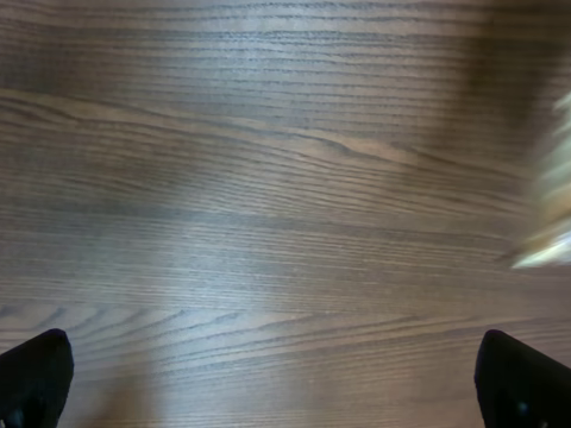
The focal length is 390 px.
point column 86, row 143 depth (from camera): 10.0 in
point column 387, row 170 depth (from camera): 12.6 in
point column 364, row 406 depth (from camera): 16.7 in
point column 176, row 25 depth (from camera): 9.5 in
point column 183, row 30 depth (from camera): 9.6 in
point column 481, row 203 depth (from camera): 14.0 in
